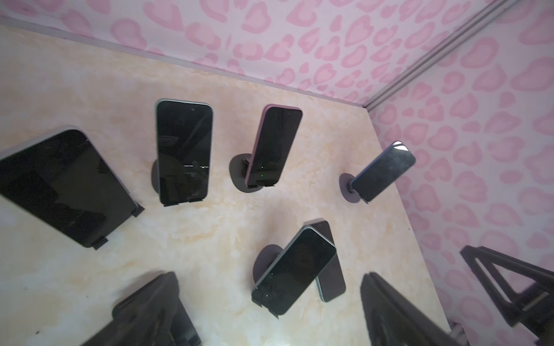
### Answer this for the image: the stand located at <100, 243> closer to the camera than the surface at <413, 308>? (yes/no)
no

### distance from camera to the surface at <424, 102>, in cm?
64.5 centimetres

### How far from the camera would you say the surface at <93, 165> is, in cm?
20.4 centimetres

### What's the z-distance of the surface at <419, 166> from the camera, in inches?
26.1 inches

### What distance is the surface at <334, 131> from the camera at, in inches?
24.0 inches

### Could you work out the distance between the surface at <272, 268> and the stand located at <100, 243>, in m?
0.238 metres

